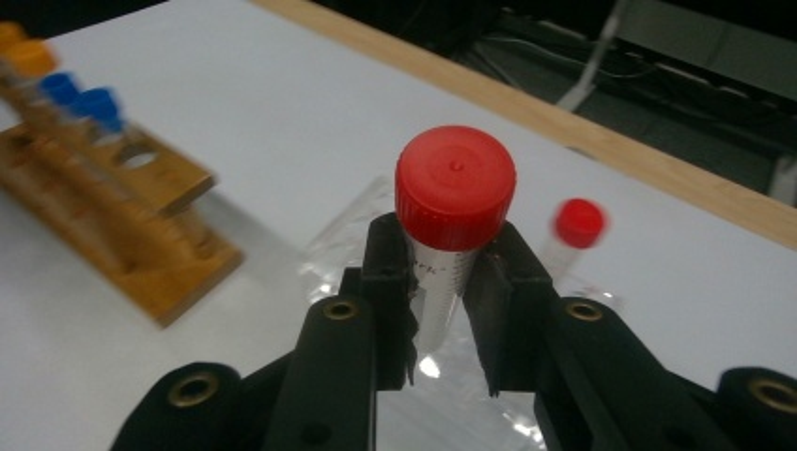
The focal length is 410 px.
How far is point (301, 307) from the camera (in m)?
0.27
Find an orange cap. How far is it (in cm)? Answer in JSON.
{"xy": [29, 55], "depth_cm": 21.8}
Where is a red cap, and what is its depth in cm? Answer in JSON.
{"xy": [455, 168], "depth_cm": 6.9}
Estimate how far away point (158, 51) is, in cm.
46.3
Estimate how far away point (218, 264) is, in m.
0.27
